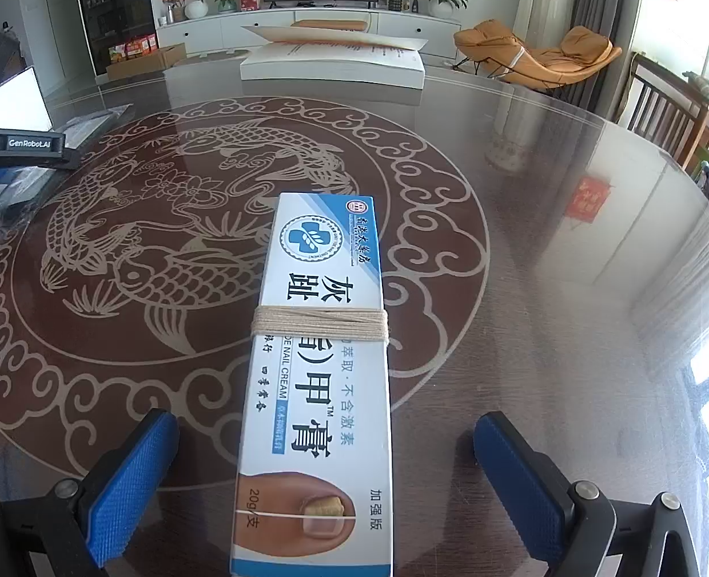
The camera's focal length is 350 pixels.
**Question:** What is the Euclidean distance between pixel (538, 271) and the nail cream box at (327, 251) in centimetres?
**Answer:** 12.1 cm

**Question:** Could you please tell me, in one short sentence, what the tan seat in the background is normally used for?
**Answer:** It is normally used for sitting and relaxing.

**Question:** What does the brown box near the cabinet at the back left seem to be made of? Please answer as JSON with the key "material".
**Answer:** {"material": "cardboard"}

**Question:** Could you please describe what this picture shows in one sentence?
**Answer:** A robot gripper with blue pads is positioned over a slim box with a band around it, on a glossy round table decorated with fish patterns, with a living area in the background.

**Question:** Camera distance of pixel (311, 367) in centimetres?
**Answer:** 9.8 cm

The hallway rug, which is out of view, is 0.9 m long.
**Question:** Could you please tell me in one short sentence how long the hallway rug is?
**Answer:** The hallway rug is 0.9 m long.

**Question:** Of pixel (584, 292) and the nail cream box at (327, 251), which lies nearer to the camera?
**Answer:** the nail cream box at (327, 251)

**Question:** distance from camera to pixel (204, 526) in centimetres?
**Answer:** 8.9 cm

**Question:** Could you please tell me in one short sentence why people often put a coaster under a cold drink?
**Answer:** A coaster protects the surface beneath from moisture and water rings.

